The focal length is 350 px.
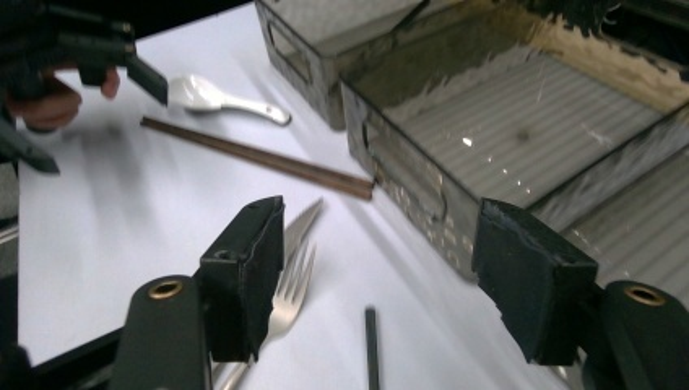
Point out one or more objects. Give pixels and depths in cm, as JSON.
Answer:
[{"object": "fork", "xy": [288, 303], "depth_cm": 22.1}, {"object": "single black chopstick", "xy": [371, 345], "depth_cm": 20.2}]

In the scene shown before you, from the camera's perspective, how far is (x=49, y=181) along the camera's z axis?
12.62 inches

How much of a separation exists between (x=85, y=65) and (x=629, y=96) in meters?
0.45

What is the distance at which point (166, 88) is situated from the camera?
0.923ft

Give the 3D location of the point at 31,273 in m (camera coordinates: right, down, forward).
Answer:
(-0.232, 0.059, 0.260)

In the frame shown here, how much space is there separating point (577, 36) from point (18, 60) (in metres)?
0.47

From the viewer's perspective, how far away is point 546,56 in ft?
1.18

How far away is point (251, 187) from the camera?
11.38 inches

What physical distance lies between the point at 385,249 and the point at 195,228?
0.476 ft

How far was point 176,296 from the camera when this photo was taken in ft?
0.20

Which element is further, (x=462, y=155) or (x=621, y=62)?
(x=621, y=62)

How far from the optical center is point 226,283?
6.7 centimetres

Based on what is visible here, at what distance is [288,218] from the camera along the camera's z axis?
0.874 feet

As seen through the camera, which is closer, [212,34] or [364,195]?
[364,195]

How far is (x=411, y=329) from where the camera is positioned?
208 millimetres

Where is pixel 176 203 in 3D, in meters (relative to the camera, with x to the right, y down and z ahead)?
(-0.137, 0.007, 0.287)

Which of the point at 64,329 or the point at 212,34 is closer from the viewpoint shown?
the point at 64,329

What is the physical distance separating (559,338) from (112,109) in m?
0.44
